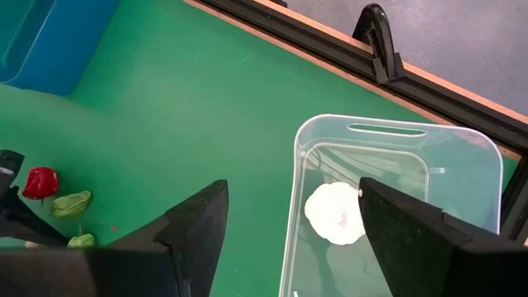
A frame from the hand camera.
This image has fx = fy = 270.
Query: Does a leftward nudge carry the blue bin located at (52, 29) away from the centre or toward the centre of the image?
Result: away from the centre
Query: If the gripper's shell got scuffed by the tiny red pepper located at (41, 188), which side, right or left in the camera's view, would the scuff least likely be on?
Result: right
